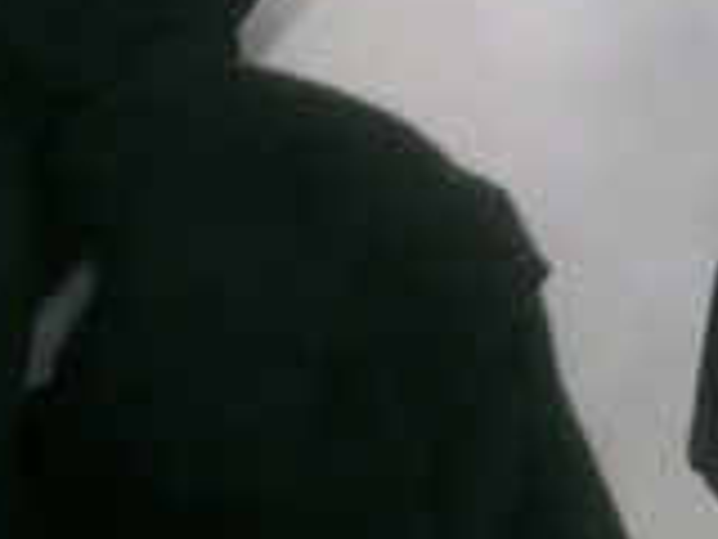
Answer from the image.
Question: Is the point at [267, 334] or the point at [603, 128] the nearer one? Answer in a sentence.
Answer: I'd say the point at [267, 334].

Question: Measure how far the point at [590, 262] and the point at [603, 128] are from each other. Tell me briefly.
Answer: Roughly 4.4 centimetres.

Question: Along the viewing direction, how far away is the point at [590, 262]? Tell me briefly.
Answer: Depth: 26.5 centimetres.

Question: Could you estimate how far the point at [100, 222] is from the camera? Answer in a sentence.
Answer: It's 17.6 centimetres away.

Question: Range to the point at [428, 357]? Answer in a sentence.
Answer: It's roughly 18.9 centimetres from the lens.

Question: Tell which is farther away: the point at [495, 150] or the point at [226, 6]. Answer in a sentence.
Answer: That would be the point at [495, 150].

Question: Any idea how far the point at [226, 6] is from the point at [100, 222]? Tell me briefly.
Answer: About 6.1 centimetres.

